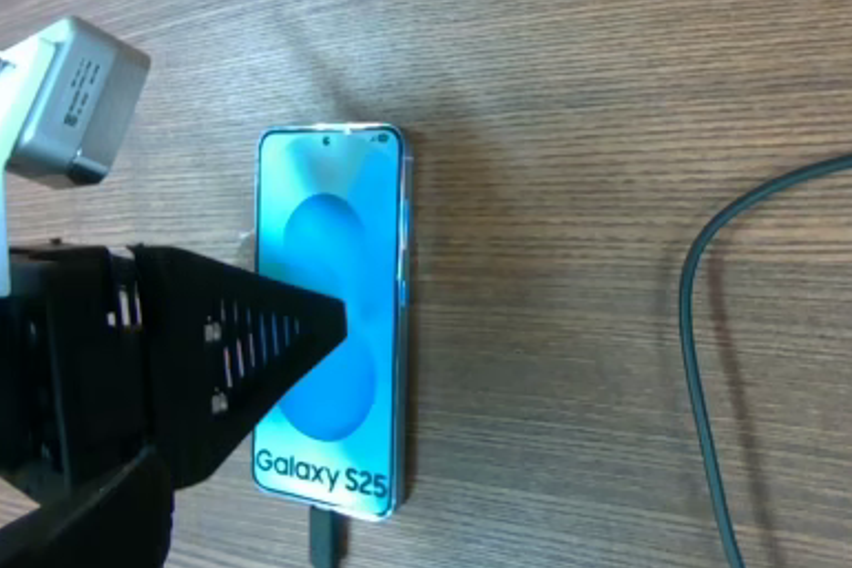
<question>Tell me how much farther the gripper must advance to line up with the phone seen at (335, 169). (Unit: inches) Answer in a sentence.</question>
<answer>Projected onto the approach axis, the distance from the fingertips to the phone comes to 7.2 inches.</answer>
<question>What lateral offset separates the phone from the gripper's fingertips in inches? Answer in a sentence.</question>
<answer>The side-to-side move that centers the gripper on the phone is 2.7 inches to the left.</answer>
